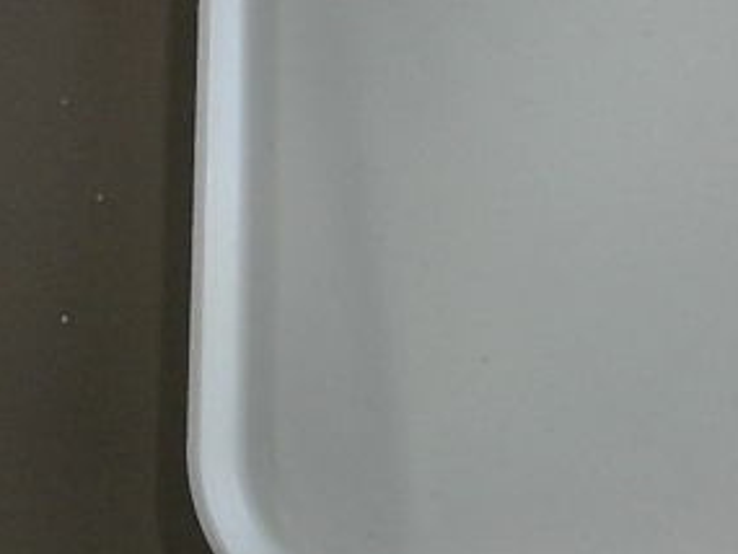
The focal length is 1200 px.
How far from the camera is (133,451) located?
220 millimetres

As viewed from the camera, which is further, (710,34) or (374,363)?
(710,34)

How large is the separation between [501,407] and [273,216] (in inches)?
2.21

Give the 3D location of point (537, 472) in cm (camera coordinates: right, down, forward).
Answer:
(3.1, 3.6, 22.7)

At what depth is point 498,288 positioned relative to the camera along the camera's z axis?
234mm

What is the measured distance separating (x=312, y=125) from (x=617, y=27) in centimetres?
6.7

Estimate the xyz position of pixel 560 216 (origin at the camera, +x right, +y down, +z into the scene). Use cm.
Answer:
(3.7, -1.2, 23.8)

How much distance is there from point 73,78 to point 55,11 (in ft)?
0.050

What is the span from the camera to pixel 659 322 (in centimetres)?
23.6

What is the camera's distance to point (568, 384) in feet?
0.758

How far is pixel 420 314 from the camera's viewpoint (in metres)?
0.231

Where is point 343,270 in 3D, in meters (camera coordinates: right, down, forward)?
(-0.005, -0.001, 0.231)

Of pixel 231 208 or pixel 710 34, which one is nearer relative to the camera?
pixel 231 208

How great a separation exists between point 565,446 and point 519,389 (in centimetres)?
1.3

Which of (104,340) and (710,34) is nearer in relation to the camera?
(104,340)

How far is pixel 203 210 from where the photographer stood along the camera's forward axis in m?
0.220

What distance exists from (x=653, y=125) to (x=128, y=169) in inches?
4.14

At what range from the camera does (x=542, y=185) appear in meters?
0.239

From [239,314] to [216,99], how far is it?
41mm

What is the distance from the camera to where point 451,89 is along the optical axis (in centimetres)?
24.2

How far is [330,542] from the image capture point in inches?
8.64
